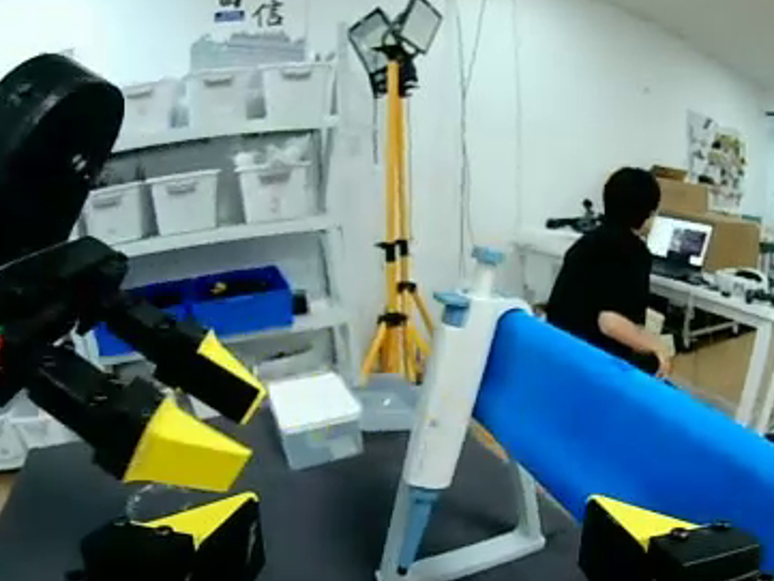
(1) In the real world, how wide is the white tip box near (318, 410)?
A) 23.0 centimeters B) 10.5 centimeters
Solution: B
(2) From the camera, how far is the white tip box near (318, 410)?
A) 23.2 centimeters B) 86.4 centimeters C) 36.0 centimeters D) 55.8 centimeters
Solution: D
